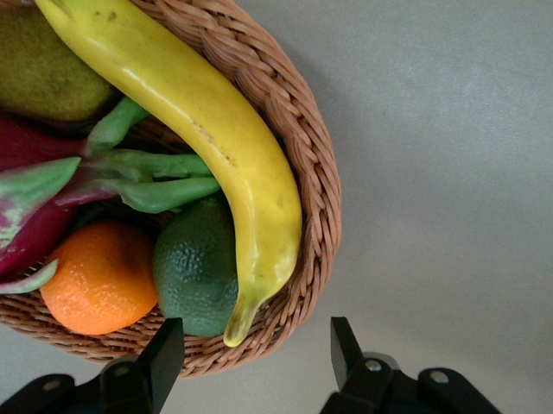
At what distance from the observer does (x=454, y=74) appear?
201 mm

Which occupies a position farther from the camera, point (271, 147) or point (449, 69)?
point (449, 69)

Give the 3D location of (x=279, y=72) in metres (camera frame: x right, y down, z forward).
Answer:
(0.000, -0.061, 0.151)

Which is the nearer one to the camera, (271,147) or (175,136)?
(271,147)

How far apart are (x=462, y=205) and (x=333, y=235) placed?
0.12 meters

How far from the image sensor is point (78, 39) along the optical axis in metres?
0.15

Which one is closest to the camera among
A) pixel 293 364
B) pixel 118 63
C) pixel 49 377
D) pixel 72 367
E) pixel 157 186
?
pixel 49 377

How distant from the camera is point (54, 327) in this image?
22.7 cm

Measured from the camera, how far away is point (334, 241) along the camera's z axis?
6.81 inches

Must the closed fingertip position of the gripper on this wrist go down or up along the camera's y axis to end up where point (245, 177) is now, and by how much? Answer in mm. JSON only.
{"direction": "up", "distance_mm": 76}

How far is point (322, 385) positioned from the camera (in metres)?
0.30

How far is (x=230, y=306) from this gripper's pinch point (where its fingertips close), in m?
0.03

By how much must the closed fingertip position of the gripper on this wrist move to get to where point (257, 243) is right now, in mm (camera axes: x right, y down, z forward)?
(0, -42, 7)

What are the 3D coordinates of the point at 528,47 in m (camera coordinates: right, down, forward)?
(0.145, -0.094, 0.193)

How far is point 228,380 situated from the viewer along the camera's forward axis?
12.23 inches

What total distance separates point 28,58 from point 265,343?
0.646 ft

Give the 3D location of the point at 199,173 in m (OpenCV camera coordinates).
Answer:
(-0.046, -0.020, 0.194)

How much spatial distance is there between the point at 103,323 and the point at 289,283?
0.11m

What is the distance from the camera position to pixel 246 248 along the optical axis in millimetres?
173

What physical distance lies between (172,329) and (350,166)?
0.494 feet

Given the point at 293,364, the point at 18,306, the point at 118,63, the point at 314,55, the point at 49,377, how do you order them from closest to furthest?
the point at 49,377 < the point at 118,63 < the point at 314,55 < the point at 18,306 < the point at 293,364

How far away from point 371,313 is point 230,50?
0.712ft

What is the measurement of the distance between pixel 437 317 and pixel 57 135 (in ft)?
0.97

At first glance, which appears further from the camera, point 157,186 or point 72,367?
point 72,367

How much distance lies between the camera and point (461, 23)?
0.19 metres

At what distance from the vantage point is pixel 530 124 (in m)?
0.21

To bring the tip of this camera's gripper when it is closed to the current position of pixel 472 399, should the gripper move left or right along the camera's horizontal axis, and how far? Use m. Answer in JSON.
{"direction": "right", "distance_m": 0.064}
